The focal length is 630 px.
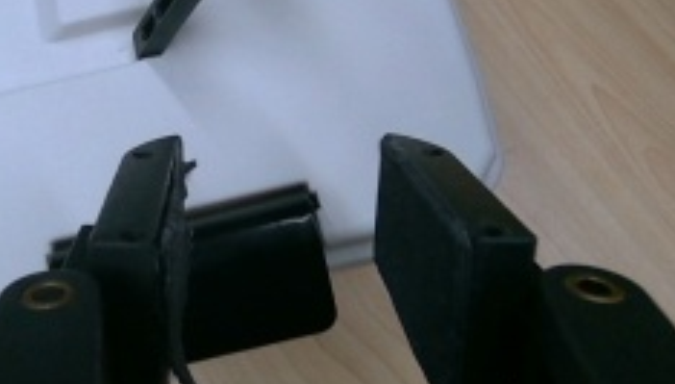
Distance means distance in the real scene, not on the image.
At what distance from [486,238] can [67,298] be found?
0.048 metres

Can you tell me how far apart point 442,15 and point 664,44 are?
22.0 centimetres

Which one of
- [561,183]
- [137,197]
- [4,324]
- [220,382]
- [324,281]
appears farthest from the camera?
[561,183]

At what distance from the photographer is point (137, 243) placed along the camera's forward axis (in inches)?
2.85

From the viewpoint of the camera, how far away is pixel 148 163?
3.67 inches

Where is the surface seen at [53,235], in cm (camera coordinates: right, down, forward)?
(-7.3, 1.2, 15.4)

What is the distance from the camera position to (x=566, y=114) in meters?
0.333

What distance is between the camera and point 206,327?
15.4cm

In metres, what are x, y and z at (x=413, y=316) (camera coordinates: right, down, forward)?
(0.010, 0.017, 0.094)

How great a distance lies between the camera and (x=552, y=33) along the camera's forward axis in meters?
0.341

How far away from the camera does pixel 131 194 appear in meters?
0.083

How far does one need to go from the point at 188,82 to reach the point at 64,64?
38mm

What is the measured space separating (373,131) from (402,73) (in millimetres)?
18

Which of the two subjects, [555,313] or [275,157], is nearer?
[555,313]

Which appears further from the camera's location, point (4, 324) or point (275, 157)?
point (275, 157)

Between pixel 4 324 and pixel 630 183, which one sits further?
pixel 630 183

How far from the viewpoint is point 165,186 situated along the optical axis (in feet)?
0.284

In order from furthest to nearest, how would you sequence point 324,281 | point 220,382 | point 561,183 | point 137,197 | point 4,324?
point 561,183
point 220,382
point 324,281
point 137,197
point 4,324

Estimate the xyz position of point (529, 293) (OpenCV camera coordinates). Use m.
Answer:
(0.022, 0.012, 0.079)

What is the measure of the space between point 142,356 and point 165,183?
0.024 m

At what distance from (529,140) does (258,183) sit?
202 millimetres

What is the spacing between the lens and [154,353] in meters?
0.076

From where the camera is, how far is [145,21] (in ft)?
0.519
